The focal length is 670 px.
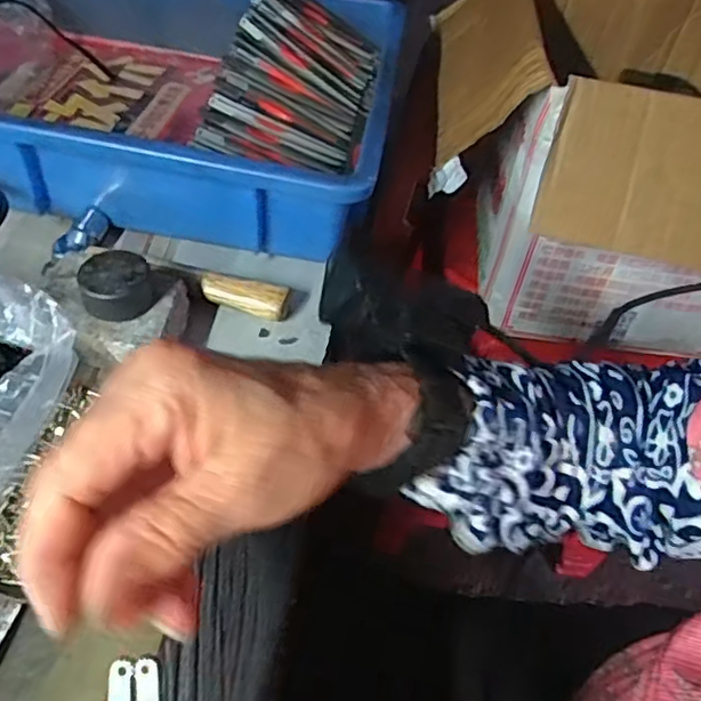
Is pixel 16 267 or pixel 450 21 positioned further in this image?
pixel 450 21

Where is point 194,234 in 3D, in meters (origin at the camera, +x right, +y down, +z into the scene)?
(-0.106, -0.079, 0.455)

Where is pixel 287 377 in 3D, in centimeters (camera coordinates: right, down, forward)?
(-2.1, 0.9, 22.0)

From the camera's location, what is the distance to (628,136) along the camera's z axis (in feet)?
1.462

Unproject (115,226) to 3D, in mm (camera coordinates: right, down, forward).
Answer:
(-161, -85, 459)

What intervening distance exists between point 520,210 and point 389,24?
21.1 centimetres

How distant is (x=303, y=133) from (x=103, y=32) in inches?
11.81

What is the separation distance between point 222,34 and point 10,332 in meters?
0.414

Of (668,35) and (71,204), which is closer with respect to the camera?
(71,204)

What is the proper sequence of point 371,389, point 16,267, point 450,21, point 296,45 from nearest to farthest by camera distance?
point 371,389, point 16,267, point 296,45, point 450,21

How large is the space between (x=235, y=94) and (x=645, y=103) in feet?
0.909

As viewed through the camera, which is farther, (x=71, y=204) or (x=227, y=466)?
(x=71, y=204)

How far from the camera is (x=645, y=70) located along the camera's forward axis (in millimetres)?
704

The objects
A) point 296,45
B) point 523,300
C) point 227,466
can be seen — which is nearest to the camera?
point 227,466

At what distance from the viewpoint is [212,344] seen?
41.2 centimetres

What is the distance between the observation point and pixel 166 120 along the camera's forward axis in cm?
56.0

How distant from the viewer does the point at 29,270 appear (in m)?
0.437

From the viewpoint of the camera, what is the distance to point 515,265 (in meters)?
0.561

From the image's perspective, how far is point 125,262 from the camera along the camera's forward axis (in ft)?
1.215

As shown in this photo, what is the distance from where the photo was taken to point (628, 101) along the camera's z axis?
1.446 feet

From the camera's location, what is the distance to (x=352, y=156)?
489 mm

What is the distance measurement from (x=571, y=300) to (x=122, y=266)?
37.9cm

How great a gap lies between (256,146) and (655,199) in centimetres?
27.4
